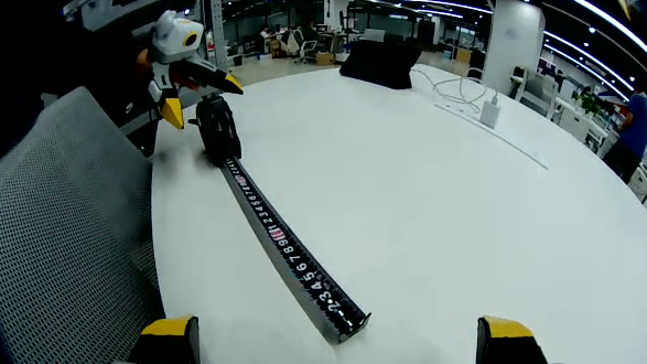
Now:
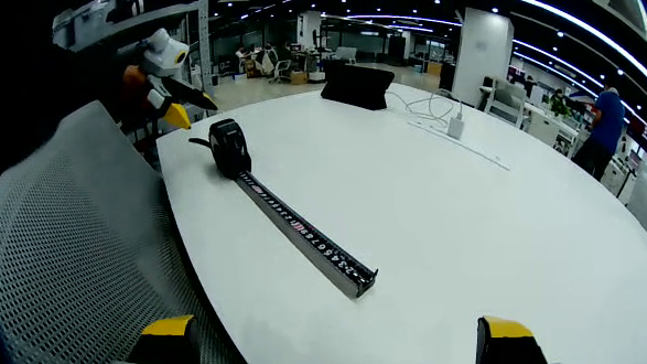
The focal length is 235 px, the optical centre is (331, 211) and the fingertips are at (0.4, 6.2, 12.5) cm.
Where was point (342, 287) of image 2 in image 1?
[322, 325]
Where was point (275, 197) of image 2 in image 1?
[258, 192]
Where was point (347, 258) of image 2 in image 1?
[333, 288]
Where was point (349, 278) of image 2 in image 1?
[331, 320]
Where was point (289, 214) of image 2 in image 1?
[270, 216]
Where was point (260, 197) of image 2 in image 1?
[242, 192]
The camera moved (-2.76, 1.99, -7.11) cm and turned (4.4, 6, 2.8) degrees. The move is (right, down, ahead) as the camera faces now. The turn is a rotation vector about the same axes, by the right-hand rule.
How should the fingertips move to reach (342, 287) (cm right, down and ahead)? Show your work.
Match in image 1: (322, 325)
Lens distortion: too large to triangulate
Estimated depth ~ 21.4 cm
Right of the camera ~ 1.1 cm
Down from the camera ~ 7.2 cm
From the fingertips = (right, down, depth) - fingertips = (1.1, 7.2, 21.4) - (0.4, 6.2, 12.5) = (0.7, 1.0, 8.9) cm
Between the fingers? no
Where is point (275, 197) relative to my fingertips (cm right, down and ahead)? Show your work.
Match in image 1: (258, 192)
Lens distortion: small
Corrected for the turn = (258, 192) rotated by (-4.4, -6, -2.8) degrees = (230, 214)
Parallax in x = 230 - 275 = -45 px
Pixels from centre = 230 - 331 = -101 px
Depth = (focal length * move right - pixels from centre * move ahead) / parallax = (235 * (-2.76) - (-101) * (-7.11)) / (-45) = (-648.6 - 718.11) / (-45) = -1366.71 / (-45) = 30.4 cm
Right of the camera ~ -7.4 cm
Down from the camera ~ -1.8 cm
From the fingertips = (right, down, depth) - fingertips = (-7.4, -1.8, 30.4) - (0.4, 6.2, 12.5) = (-7.8, -8.0, 17.9) cm
Between the fingers? no
